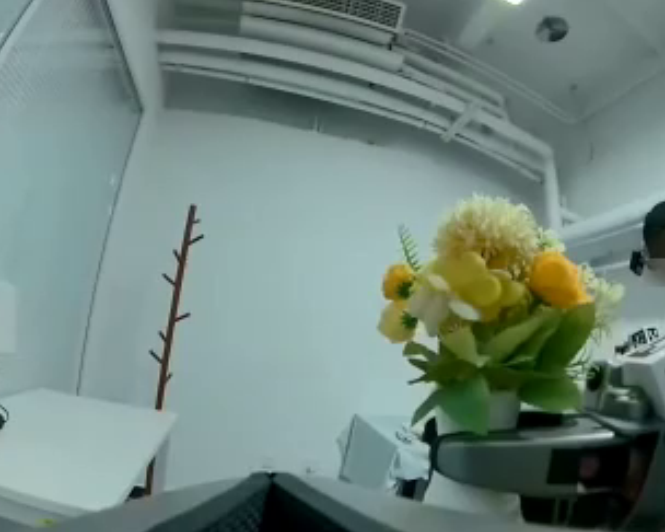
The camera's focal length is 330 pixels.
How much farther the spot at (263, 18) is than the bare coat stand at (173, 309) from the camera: 0.29m.
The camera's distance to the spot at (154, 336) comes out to 1.78m.
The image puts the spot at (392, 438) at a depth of 1.65m.
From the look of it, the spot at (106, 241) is 1.59m from the camera.
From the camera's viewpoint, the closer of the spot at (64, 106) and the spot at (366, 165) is the spot at (64, 106).
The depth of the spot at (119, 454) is 0.64m.
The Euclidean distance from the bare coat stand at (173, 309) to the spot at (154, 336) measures 0.48m.
